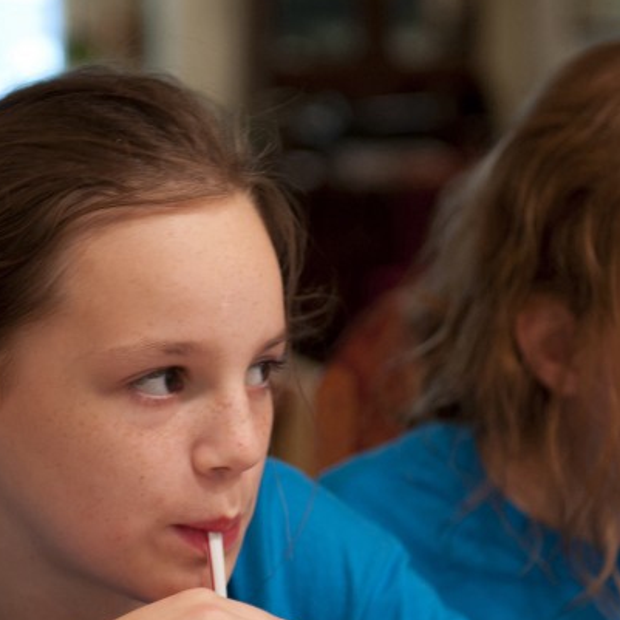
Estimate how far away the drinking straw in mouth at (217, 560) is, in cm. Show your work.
Edges: (214, 531), (222, 597)
Physical size ≈ 3.9 cm
Size in pixels = √((222 - 214)² + (597 - 531)²) = 66 px
Focal length ≈ 1630 px
Depth = focal length · physical size / size in pixels = 1630 · 3.9 / 66 = 96.3 cm
